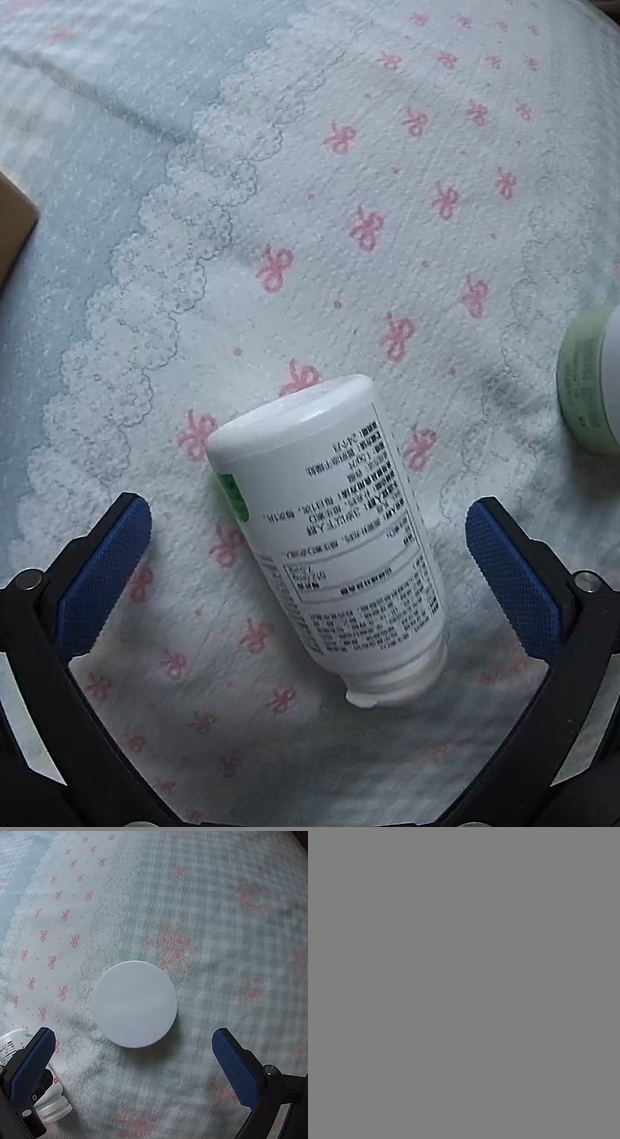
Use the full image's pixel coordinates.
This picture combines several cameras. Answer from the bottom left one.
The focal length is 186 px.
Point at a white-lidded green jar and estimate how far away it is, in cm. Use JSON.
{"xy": [135, 1003], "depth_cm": 14.0}
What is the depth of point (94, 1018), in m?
0.14
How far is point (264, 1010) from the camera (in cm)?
15.0
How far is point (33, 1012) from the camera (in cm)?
19.5
